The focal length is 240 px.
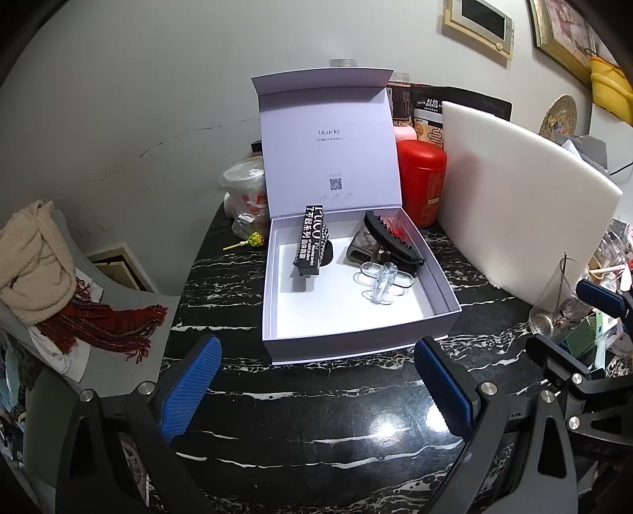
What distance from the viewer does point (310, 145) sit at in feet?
1.182

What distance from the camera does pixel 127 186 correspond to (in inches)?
21.19

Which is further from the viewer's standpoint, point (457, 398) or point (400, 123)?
point (400, 123)

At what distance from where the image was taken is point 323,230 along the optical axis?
0.373m

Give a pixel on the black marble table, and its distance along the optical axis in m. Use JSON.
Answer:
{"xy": [316, 414], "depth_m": 0.228}

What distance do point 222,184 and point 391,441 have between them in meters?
0.443

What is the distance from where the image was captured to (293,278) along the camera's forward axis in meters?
0.369

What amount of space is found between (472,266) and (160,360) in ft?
2.647

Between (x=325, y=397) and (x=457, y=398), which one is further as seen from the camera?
(x=325, y=397)

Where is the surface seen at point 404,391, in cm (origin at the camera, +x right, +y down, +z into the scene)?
(10.0, 14.0, 23.5)

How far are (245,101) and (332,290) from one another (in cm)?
46.5

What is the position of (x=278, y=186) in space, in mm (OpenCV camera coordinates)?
(-61, -133, 378)

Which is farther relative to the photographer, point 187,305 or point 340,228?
point 340,228

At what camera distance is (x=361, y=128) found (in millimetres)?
354

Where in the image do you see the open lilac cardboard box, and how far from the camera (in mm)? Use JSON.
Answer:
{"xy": [355, 340], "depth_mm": 250}

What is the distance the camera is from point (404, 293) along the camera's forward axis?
1.086 ft

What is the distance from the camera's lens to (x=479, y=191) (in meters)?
0.301

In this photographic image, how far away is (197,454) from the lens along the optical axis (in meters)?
0.189

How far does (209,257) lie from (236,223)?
3.26 inches

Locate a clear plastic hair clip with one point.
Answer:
[382, 282]
